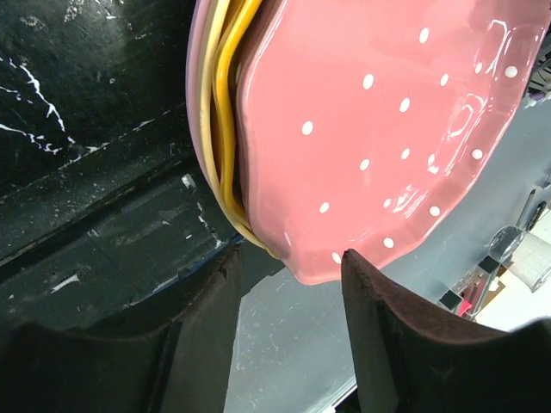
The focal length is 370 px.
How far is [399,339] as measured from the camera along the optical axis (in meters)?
0.065

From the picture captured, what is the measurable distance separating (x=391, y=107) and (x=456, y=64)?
50 millimetres

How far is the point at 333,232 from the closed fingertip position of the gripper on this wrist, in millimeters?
50

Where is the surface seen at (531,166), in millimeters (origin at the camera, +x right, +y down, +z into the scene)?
(379, -59, 525)

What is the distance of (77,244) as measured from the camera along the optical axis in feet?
0.590

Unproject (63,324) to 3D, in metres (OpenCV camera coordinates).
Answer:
(-0.111, 0.062, 0.199)

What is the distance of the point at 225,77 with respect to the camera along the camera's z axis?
11.0 centimetres

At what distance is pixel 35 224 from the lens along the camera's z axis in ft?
0.535

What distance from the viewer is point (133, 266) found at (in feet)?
0.672

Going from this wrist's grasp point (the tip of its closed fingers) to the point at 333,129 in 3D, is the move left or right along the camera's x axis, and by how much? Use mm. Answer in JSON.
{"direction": "right", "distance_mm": 18}

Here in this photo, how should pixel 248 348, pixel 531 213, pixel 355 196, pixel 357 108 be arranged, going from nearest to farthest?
pixel 357 108 < pixel 355 196 < pixel 248 348 < pixel 531 213

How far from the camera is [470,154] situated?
231 mm

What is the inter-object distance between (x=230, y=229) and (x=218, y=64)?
134 millimetres

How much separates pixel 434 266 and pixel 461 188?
313 mm

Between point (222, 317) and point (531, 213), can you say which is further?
point (531, 213)

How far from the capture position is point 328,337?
0.427 metres

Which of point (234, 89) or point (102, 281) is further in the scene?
point (102, 281)

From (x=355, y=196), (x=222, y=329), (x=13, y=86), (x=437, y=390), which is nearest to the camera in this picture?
(x=437, y=390)

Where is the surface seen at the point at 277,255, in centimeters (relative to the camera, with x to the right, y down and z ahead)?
(0.1, 2.0, 15.1)

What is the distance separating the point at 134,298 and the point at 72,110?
115 mm

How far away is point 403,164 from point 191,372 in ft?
0.541

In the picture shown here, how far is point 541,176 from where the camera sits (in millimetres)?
583

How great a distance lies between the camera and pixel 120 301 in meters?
0.212

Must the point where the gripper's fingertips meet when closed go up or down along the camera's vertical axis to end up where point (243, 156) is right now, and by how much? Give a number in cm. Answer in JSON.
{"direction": "up", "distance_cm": 3.6}

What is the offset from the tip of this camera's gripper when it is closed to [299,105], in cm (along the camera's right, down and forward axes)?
(0.3, -5.7, -1.1)

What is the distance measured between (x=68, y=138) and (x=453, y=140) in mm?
204

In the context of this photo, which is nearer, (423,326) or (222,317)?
(423,326)
